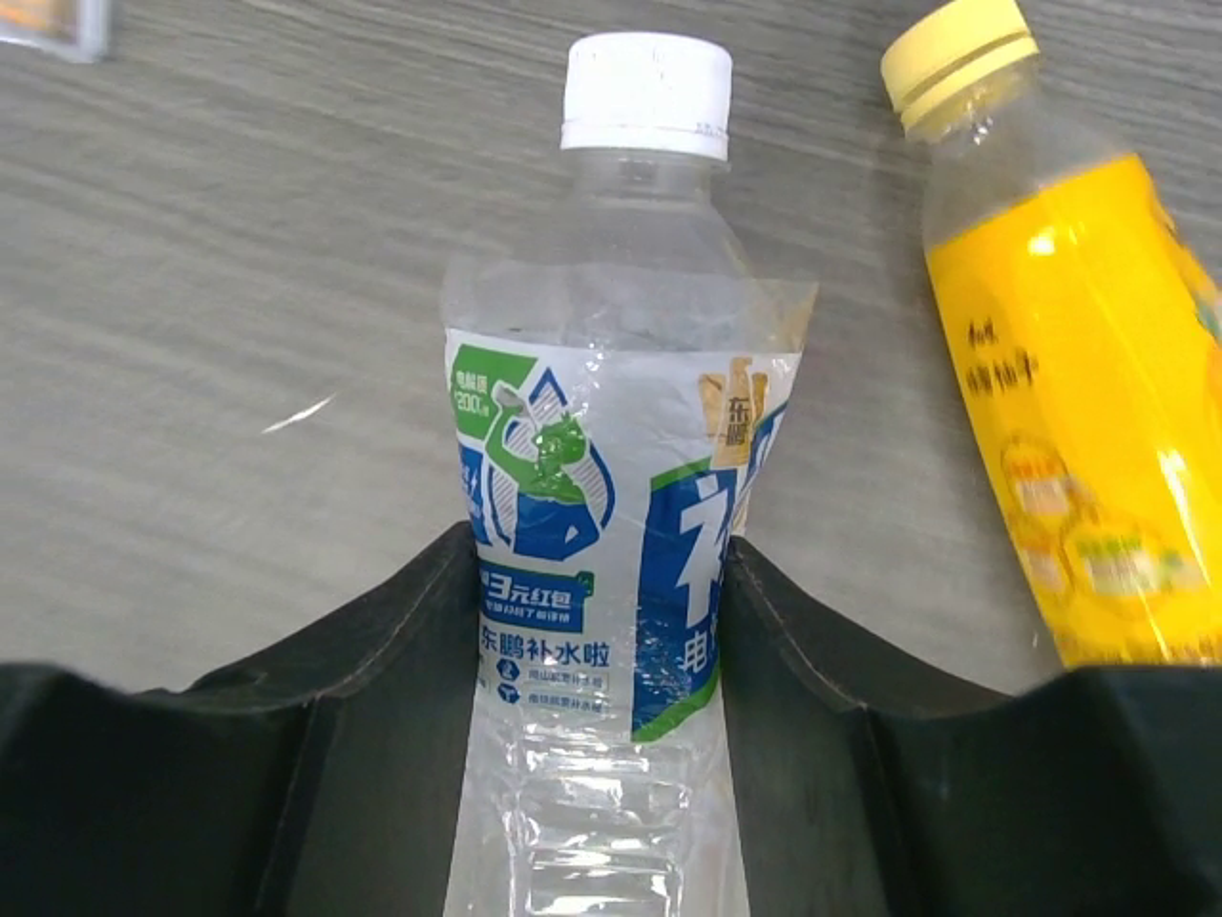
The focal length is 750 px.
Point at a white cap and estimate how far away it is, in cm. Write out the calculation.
Pixel: (642, 90)
Endpoints: (565, 87), (730, 99)
Size in the image = sqrt((730 - 565)^2 + (99 - 87)^2) = 165 px
True size ≈ 3.0 cm
Depth = focal length * true size / size in the image = 750 * 3.0 / 165 = 13.6 cm
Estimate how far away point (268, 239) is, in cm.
22.3
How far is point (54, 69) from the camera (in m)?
0.220
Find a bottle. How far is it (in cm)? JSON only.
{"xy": [621, 362], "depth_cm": 11.8}
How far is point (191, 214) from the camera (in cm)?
22.4
